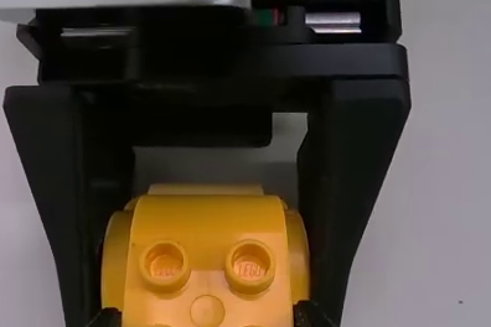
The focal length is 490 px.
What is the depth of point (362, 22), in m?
0.121
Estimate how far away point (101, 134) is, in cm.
13.4
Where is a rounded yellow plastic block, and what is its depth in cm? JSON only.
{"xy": [203, 273], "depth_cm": 9.4}
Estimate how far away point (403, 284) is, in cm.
15.6
